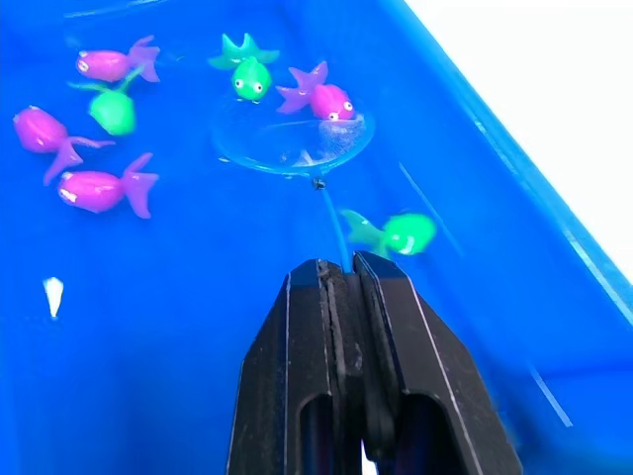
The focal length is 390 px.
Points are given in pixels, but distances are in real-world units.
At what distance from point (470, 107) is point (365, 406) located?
0.112m

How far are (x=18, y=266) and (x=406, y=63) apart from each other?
0.590ft

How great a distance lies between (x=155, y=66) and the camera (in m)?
0.207

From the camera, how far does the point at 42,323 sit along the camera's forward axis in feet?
0.483

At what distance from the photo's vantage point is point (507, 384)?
0.132 metres

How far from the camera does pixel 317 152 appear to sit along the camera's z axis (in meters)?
0.179

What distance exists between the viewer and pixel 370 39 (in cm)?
17.5

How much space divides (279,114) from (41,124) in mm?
109

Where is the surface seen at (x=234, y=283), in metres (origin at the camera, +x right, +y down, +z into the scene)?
(-0.033, 0.020, 0.158)

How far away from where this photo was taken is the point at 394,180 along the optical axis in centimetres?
17.4

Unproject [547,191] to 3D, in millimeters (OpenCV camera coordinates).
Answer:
(70, -13, 116)

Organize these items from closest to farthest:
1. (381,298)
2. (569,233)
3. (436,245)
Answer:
(381,298) → (569,233) → (436,245)

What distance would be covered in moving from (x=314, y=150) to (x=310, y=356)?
13.3 cm

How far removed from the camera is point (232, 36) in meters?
0.224

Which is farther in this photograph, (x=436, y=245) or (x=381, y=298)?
(x=436, y=245)

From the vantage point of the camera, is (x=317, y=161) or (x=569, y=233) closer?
(x=569, y=233)

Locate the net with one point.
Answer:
[293,135]

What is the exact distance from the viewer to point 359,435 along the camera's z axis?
0.201 ft
